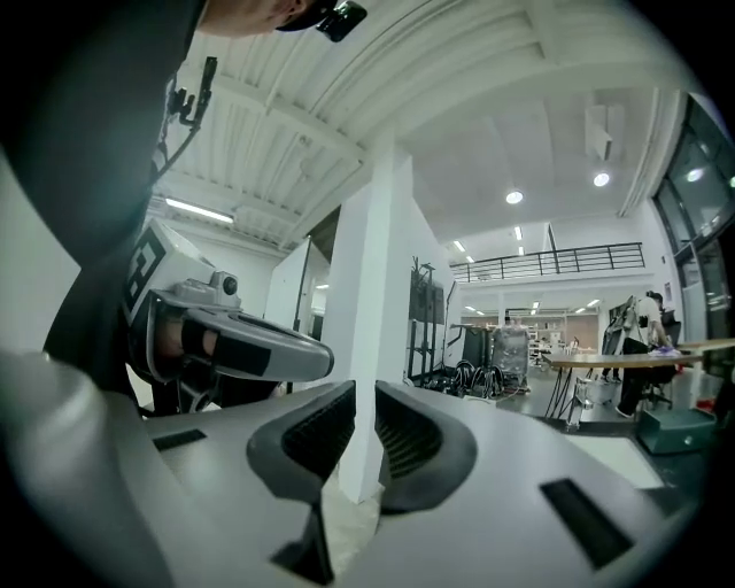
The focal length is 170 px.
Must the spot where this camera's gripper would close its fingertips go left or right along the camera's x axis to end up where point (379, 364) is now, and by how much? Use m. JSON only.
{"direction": "right", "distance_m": 0.061}

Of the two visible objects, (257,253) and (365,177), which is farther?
(257,253)

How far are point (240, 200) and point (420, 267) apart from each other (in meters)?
2.889

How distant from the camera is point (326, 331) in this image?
175.1 cm

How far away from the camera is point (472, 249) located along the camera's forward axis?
5.987 m

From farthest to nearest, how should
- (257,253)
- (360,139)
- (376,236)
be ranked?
(257,253), (360,139), (376,236)

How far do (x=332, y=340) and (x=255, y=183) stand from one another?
2.430 m

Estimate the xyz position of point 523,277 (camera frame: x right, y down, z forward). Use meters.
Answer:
(4.820, -0.497, 4.309)

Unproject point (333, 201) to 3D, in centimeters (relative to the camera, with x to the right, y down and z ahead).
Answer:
(-46.0, -118.7, 204.4)

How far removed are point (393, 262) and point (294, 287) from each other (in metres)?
0.692

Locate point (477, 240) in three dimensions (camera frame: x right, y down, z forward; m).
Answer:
(4.195, -2.047, 5.885)

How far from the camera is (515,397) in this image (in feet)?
5.673

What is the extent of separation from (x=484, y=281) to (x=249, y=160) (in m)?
6.565

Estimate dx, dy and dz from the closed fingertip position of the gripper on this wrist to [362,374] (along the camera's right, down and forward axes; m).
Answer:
(-0.030, 0.395, 0.780)

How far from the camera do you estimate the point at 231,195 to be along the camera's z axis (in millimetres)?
1976

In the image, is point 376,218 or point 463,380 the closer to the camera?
point 376,218

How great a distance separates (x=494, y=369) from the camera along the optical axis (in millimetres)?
2051

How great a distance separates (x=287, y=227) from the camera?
296.8cm

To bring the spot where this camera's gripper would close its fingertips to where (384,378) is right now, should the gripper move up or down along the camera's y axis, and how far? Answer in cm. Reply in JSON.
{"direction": "down", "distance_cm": 40.4}

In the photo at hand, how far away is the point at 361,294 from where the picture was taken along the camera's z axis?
102.2 cm

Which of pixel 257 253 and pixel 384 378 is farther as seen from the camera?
pixel 257 253

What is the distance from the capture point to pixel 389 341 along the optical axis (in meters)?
0.908

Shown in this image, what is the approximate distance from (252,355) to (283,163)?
2.427m

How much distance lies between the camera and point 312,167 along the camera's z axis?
1.735 m

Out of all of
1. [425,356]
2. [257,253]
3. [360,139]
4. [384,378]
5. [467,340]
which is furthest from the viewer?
[257,253]

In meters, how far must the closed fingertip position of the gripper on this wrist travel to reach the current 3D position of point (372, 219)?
1.110

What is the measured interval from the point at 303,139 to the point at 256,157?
2.338ft
